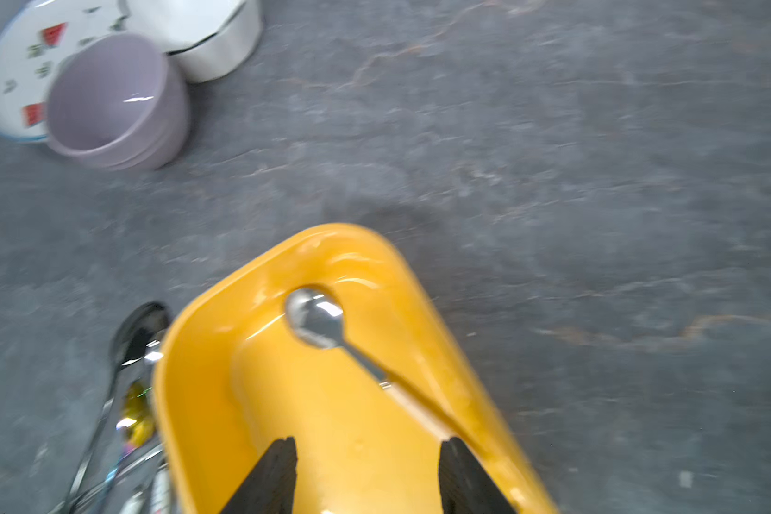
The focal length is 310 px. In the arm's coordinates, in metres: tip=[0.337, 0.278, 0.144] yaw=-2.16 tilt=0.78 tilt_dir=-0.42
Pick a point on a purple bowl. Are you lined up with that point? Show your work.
Purple bowl: pixel (118, 95)
Where the gripper would land, going straight down: (398, 413)
Error right in the picture ≈ -0.257 m
Error up in the picture ≈ 0.259 m
Picture right, in the arm's axes = (cos(yaw), sin(yaw)) = (cos(-2.16), sin(-2.16)) = (-0.556, -0.831)
Picture up, in the arm's axes = (-sin(yaw), cos(yaw)) = (0.831, -0.556)
Move = error right * picture right + error up * picture up = -0.257 * (-0.556, -0.831) + 0.259 * (0.831, -0.556) = (0.358, 0.070) m
New position = tip + move = (0.337, 0.278) + (0.358, 0.070) = (0.695, 0.348) m
Length of the move = sqrt(0.358^2 + 0.070^2) = 0.365 m
Lined up (within 0.02 m)? 0.365 >= 0.02, so no
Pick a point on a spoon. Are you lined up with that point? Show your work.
Spoon: pixel (316, 315)
Where the gripper would land, going straight down: (398, 413)
Error right in the picture ≈ -0.059 m
Error up in the picture ≈ 0.063 m
Picture right, in the arm's axes = (cos(yaw), sin(yaw)) = (cos(-2.16), sin(-2.16)) = (-0.556, -0.831)
Picture up, in the arm's axes = (-sin(yaw), cos(yaw)) = (0.831, -0.556)
Move = error right * picture right + error up * picture up = -0.059 * (-0.556, -0.831) + 0.063 * (0.831, -0.556) = (0.085, 0.014) m
New position = tip + move = (0.337, 0.278) + (0.085, 0.014) = (0.422, 0.292) m
Length of the move = sqrt(0.085^2 + 0.014^2) = 0.086 m
Lined up (within 0.02 m)? 0.086 >= 0.02, so no
